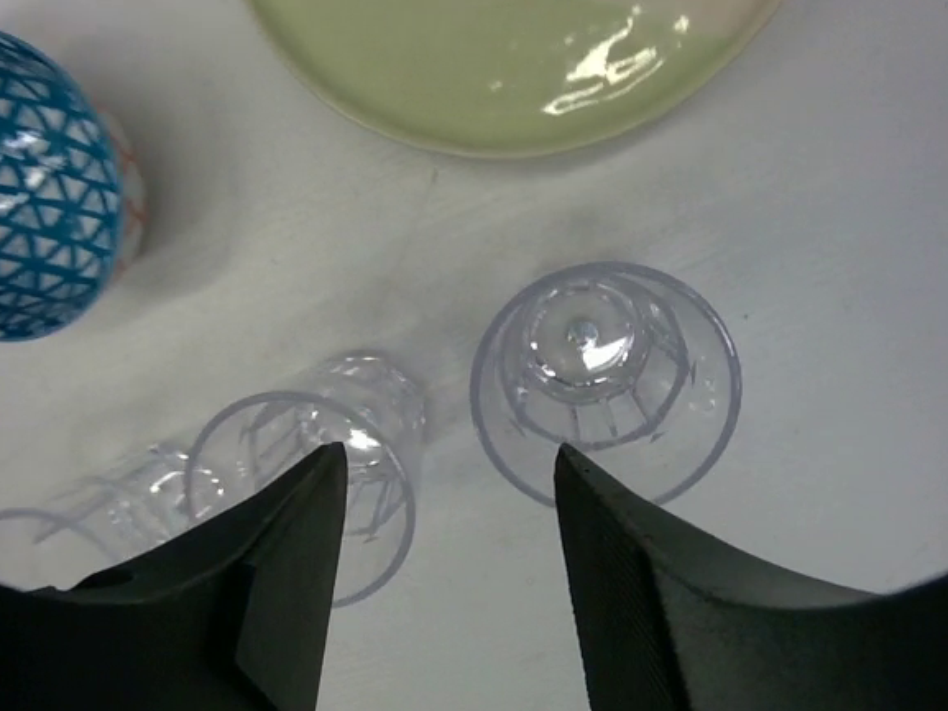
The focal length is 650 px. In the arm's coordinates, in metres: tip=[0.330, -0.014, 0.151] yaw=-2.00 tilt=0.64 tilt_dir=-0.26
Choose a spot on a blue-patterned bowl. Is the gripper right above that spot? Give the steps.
Blue-patterned bowl: pixel (17, 173)
Spot straight below the gripper: (488, 323)
Gap right in the picture ≈ -0.210 m
Gap up in the picture ≈ 0.065 m
Picture right, in the arm's axes = (cos(yaw), sin(yaw)) = (cos(-2.00), sin(-2.00)) = (-0.416, -0.909)
Picture up, in the arm's axes = (-sin(yaw), cos(yaw)) = (0.909, -0.416)
Move = gap right × picture right + gap up × picture up = -0.210 × (-0.416, -0.909) + 0.065 × (0.909, -0.416) = (0.146, 0.164) m
New position = tip + move = (0.330, -0.014) + (0.146, 0.164) = (0.476, 0.150) m
Distance to move = √(0.146² + 0.164²) = 0.220 m
Lined up (within 0.02 m)? 0.220 ≥ 0.02, so no
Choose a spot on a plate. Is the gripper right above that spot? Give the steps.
Plate: pixel (469, 55)
Spot straight below the gripper: (488, 323)
Gap right in the picture ≈ -0.005 m
Gap up in the picture ≈ 0.101 m
Picture right, in the arm's axes = (cos(yaw), sin(yaw)) = (cos(-2.00), sin(-2.00)) = (-0.416, -0.909)
Picture up, in the arm's axes = (-sin(yaw), cos(yaw)) = (0.909, -0.416)
Move = gap right × picture right + gap up × picture up = -0.005 × (-0.416, -0.909) + 0.101 × (0.909, -0.416) = (0.094, -0.037) m
New position = tip + move = (0.330, -0.014) + (0.094, -0.037) = (0.424, -0.051) m
Distance to move = √(0.094² + (-0.037)²) = 0.101 m
Lined up (within 0.02 m)? 0.101 ≥ 0.02, so no
